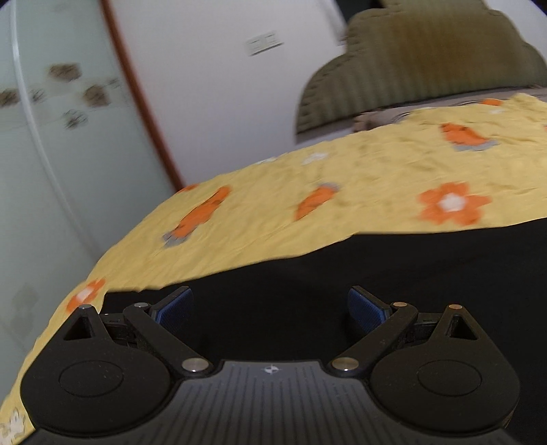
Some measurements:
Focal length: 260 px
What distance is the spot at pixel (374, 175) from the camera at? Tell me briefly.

Roughly 37.2 centimeters from the viewpoint.

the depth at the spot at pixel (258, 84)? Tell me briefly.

Its depth is about 118.7 centimeters.

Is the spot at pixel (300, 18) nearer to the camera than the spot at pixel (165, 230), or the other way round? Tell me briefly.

The spot at pixel (165, 230), it seems.

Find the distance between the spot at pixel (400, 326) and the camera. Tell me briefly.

Estimated at 7.7 centimeters.

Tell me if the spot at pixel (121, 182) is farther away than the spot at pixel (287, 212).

Yep

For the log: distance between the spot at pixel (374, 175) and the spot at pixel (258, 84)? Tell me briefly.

Roughly 108.1 centimeters in a straight line.

